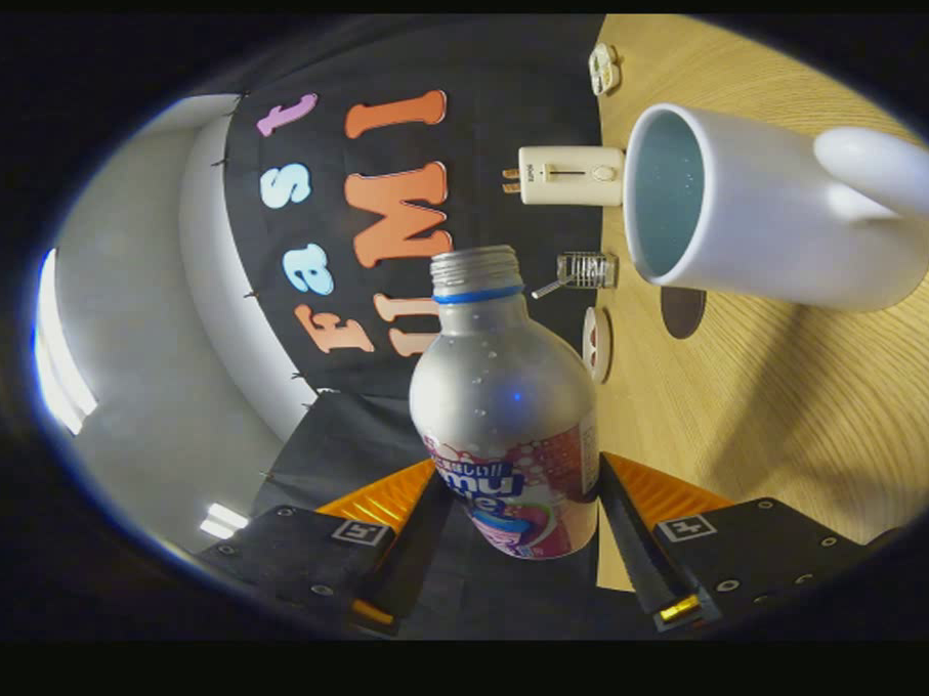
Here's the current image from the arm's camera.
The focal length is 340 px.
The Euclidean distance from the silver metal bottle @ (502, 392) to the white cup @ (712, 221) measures 75 mm.
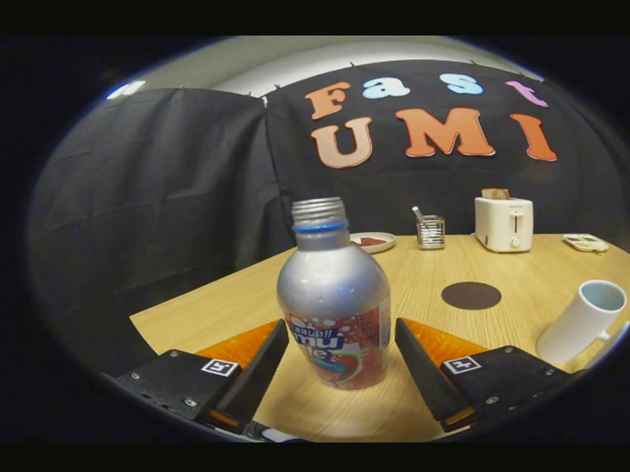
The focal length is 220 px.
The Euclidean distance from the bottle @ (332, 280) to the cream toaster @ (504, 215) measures 489 mm.
